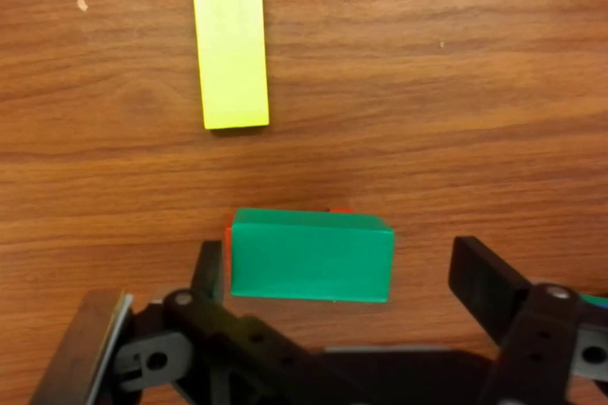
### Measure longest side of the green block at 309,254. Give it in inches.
It measures roughly 2.4 inches.

